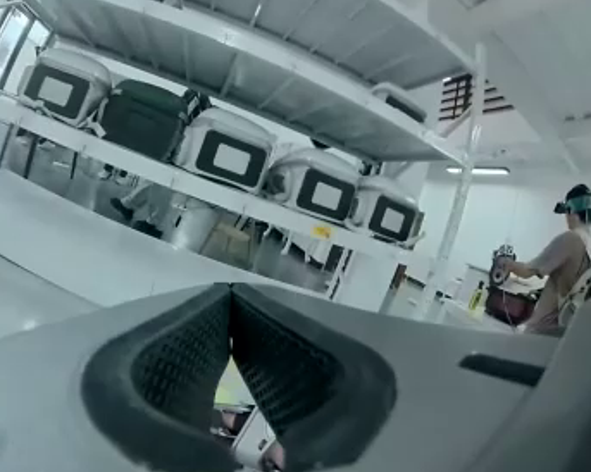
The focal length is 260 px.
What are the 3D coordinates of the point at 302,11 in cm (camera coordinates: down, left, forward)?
(-95.9, -8.9, 87.6)

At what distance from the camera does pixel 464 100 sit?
3746 mm

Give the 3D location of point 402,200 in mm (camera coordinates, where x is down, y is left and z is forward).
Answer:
(-129, -443, 1088)

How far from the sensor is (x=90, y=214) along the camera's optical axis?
99.2cm

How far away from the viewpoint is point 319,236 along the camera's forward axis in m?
0.804

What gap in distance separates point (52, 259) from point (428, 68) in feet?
5.595

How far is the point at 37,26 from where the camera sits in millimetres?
2207

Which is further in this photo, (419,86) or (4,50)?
(4,50)

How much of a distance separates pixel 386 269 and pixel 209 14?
1713mm

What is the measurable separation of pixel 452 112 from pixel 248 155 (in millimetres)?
4425

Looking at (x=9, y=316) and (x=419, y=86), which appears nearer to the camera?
(x=9, y=316)

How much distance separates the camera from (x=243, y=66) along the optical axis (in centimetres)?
72.7

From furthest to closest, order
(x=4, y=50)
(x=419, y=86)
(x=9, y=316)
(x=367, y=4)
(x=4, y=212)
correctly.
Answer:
1. (x=4, y=50)
2. (x=419, y=86)
3. (x=367, y=4)
4. (x=4, y=212)
5. (x=9, y=316)

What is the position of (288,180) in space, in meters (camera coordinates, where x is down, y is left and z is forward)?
(-0.197, 0.021, 0.924)

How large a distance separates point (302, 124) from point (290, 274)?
7.289 feet

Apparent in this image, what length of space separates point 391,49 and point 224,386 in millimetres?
1388

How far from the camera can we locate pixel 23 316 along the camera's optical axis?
0.419 meters

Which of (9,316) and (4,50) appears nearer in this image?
(9,316)

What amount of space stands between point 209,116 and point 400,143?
30.28 inches

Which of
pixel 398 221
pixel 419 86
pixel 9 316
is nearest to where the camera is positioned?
pixel 9 316

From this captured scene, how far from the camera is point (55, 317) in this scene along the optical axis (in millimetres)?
485

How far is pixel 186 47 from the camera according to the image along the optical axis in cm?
66.1

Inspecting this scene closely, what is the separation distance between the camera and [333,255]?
11.367 ft
